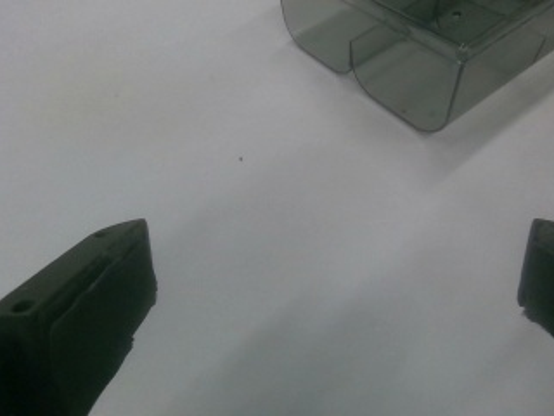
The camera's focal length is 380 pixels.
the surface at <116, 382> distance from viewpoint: 137 millimeters.
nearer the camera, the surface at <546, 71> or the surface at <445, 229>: The surface at <445, 229>.
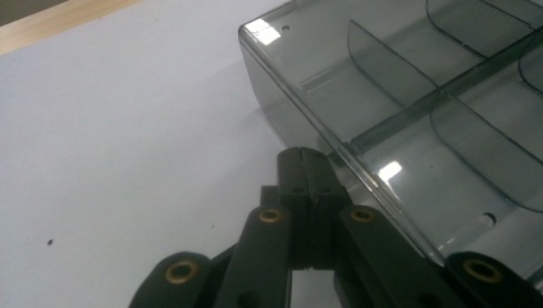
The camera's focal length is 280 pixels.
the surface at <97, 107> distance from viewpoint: 171 millimeters.
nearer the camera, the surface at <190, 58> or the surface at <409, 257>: The surface at <409, 257>.
